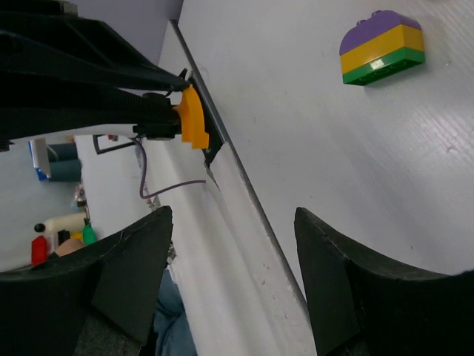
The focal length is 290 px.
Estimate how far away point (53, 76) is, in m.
0.135
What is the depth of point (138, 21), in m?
0.714
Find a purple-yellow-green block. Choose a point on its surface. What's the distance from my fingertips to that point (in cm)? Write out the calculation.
Where the fingertips would meet: pixel (232, 212), depth ≈ 14.9 cm
Purple-yellow-green block: pixel (384, 46), depth ≈ 24.9 cm
Forward = object depth - fingertip depth = 24.9 - 14.9 = 10.0 cm
Right of the fingertips ≈ 12.7 cm
Down from the fingertips ≈ -13.1 cm
Straight-line distance = sqrt(forward^2 + right^2 + down^2) = sqrt(10.0^2 + 12.7^2 + (-13.1)^2) = 20.8 cm
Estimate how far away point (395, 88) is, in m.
0.276
